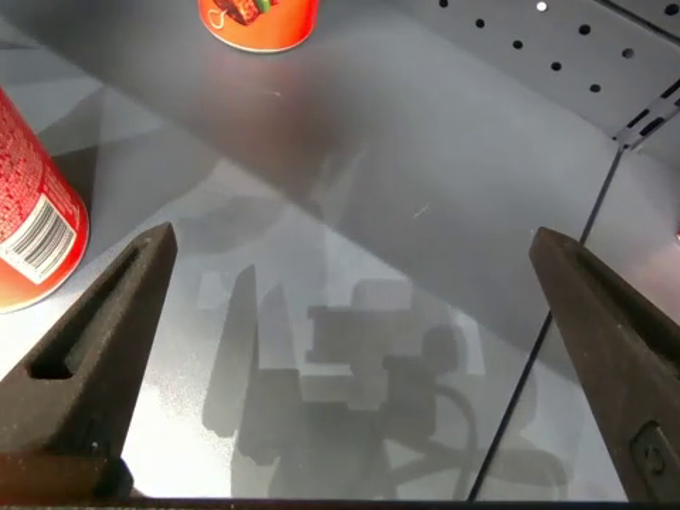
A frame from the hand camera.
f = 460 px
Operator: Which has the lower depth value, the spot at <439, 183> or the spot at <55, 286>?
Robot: The spot at <55, 286>
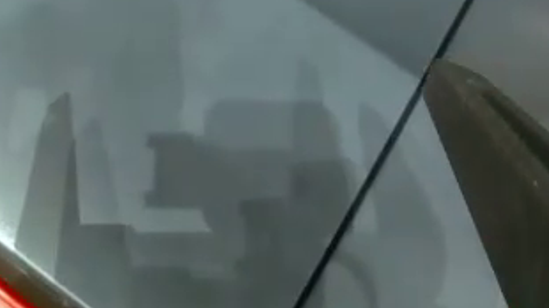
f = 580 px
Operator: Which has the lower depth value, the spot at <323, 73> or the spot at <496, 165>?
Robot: The spot at <496, 165>
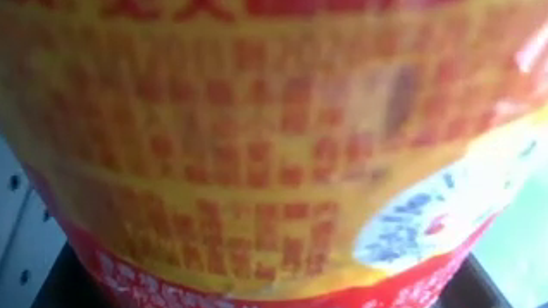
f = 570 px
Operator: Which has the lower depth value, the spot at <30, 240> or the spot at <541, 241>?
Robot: The spot at <30, 240>
